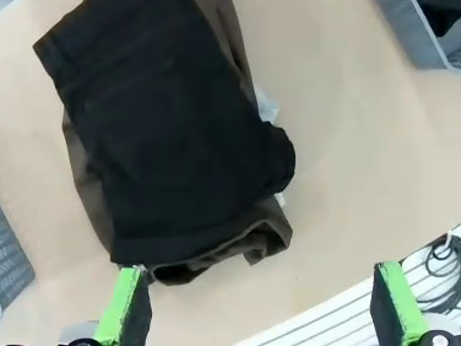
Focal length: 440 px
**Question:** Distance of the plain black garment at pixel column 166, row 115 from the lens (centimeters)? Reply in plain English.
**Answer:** The plain black garment at pixel column 166, row 115 appears at a camera distance of 47.4 centimeters.

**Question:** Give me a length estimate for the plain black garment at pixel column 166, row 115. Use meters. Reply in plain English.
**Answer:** Measured end to end, the plain black garment at pixel column 166, row 115 is approximately 0.312 meters.

